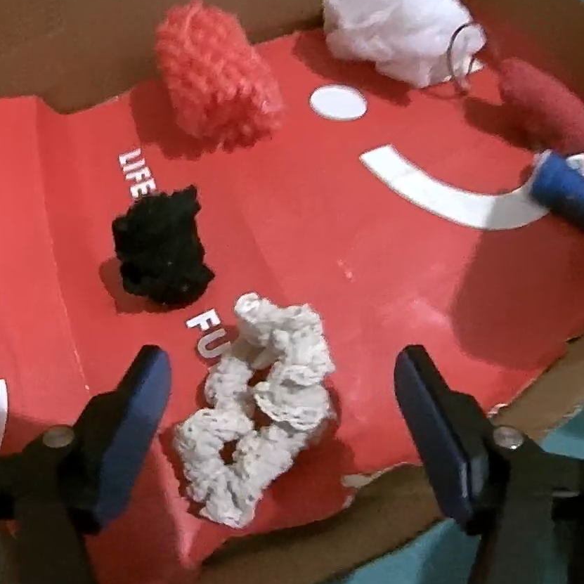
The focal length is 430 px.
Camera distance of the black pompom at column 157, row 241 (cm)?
~14.6 centimeters
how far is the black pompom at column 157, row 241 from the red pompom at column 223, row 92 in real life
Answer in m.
~0.076 meters
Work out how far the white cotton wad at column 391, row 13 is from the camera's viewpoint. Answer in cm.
~20.8 centimeters
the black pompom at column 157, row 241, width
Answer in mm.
~32 millimeters
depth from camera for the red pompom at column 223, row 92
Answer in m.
~0.180 meters
